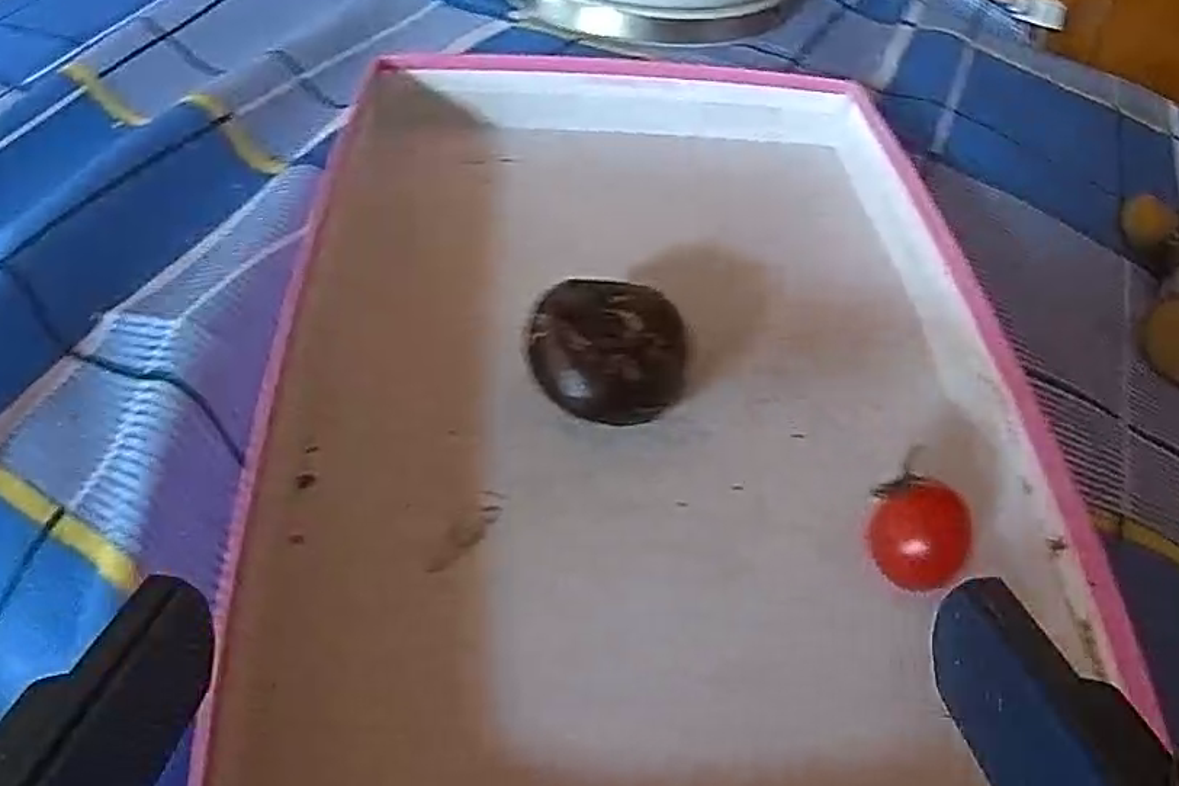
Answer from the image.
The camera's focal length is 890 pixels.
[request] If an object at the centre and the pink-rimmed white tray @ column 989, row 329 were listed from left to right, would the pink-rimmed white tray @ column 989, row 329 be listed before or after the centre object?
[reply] after
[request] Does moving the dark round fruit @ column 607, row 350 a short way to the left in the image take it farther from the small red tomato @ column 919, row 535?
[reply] yes
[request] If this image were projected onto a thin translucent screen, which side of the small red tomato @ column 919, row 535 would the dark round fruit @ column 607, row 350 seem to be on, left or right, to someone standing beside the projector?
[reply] left
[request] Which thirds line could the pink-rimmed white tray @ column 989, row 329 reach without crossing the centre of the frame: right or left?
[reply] right
